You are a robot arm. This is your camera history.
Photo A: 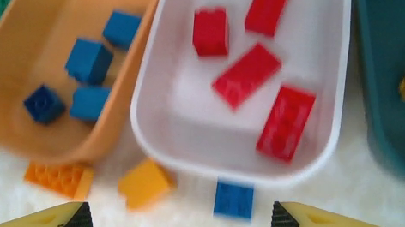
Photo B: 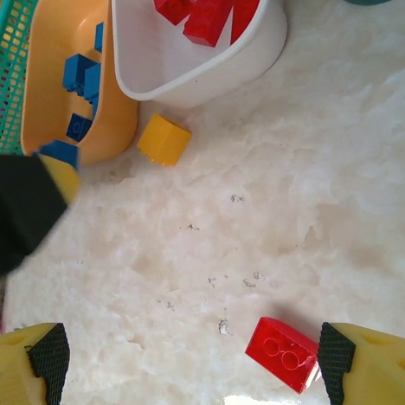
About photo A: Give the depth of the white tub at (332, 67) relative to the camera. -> Around 0.273 m
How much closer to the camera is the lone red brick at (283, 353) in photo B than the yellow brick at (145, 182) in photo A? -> 0.051 m
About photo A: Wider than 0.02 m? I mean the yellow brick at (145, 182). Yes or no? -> Yes
